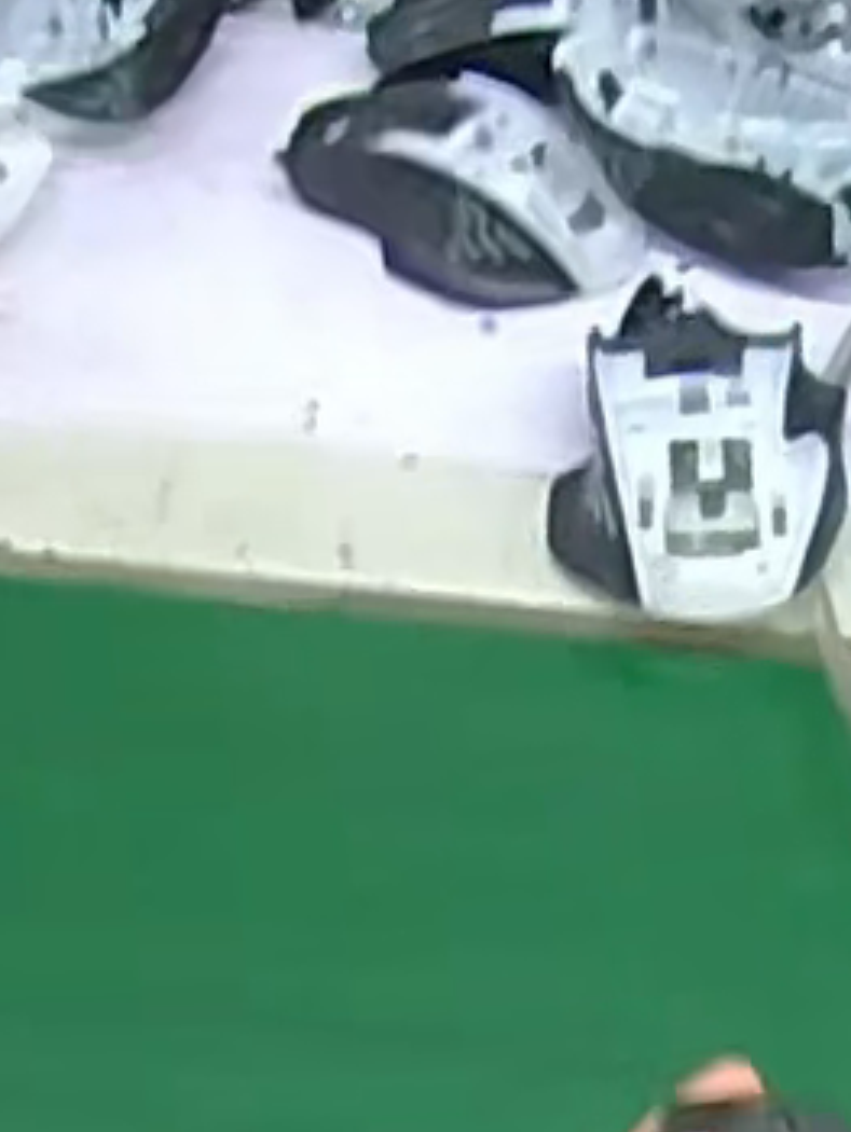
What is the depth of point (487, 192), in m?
0.591
